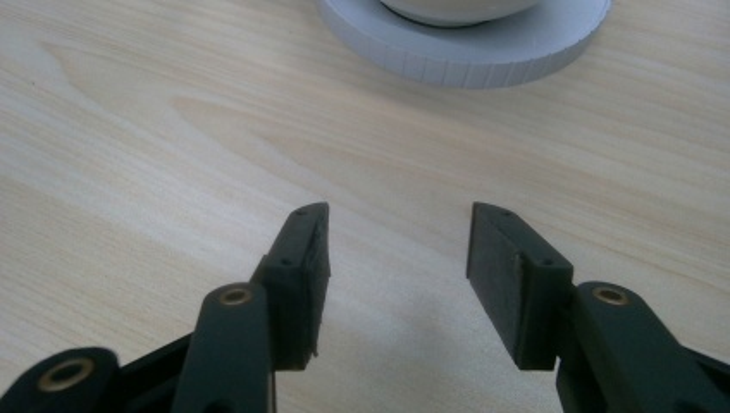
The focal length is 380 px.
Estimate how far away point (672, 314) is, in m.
0.14
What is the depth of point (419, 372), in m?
0.13
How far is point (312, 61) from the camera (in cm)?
18.9
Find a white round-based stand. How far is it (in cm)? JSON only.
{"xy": [498, 54], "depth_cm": 17.4}
